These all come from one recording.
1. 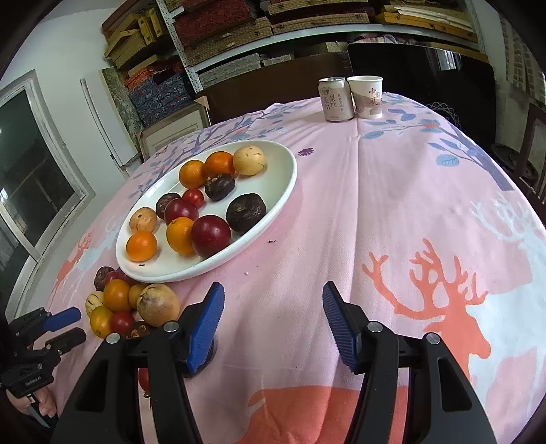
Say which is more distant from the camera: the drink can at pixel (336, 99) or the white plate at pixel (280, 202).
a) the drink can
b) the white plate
a
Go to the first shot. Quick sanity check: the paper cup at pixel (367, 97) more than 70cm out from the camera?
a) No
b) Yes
a
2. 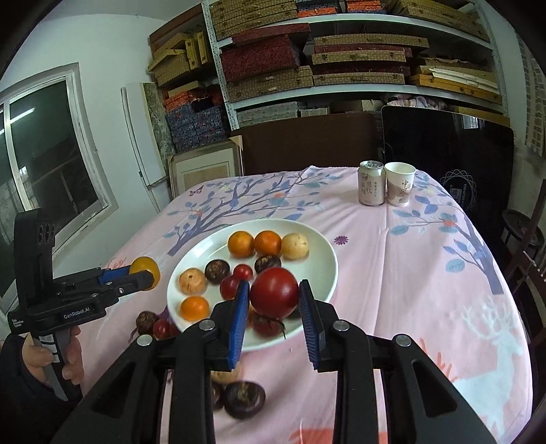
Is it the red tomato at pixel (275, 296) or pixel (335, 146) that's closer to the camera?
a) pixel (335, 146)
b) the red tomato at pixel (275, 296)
b
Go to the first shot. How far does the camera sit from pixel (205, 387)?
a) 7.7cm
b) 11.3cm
b
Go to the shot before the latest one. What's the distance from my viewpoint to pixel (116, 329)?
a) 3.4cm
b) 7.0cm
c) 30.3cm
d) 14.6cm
d
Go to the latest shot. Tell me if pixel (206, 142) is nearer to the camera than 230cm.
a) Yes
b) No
a
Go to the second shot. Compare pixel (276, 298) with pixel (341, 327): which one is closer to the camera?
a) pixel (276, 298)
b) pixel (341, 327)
b
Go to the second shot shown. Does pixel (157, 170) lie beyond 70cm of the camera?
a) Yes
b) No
a
